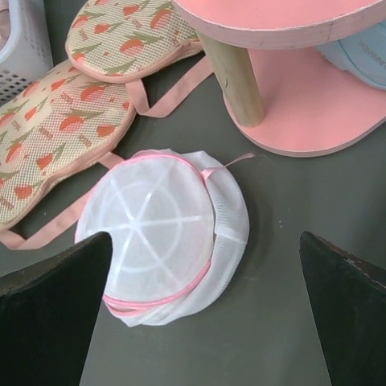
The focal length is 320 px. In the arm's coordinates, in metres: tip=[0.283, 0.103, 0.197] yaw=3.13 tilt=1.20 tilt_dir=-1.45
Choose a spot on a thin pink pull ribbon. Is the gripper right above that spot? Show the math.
Thin pink pull ribbon: at (210, 171)
Where the gripper would land: (263, 269)
Gap right in the picture ≈ -0.043 m
Gap up in the picture ≈ 0.094 m
Picture right, in the arm's axes = (cos(yaw), sin(yaw)) = (cos(3.13), sin(3.13)) = (-1.000, 0.012)
Picture up, in the arm's axes = (-sin(yaw), cos(yaw)) = (-0.012, -1.000)
Move = gap right * picture right + gap up * picture up = -0.043 * (-1.000, 0.012) + 0.094 * (-0.012, -1.000) = (0.042, -0.095) m
Goal = tip + move = (0.283, 0.103) + (0.042, -0.095) = (0.325, 0.008) m
Distance to move = sqrt(0.042^2 + (-0.095)^2) = 0.104 m
Lined up (within 0.02 m)? 0.104 >= 0.02, so no
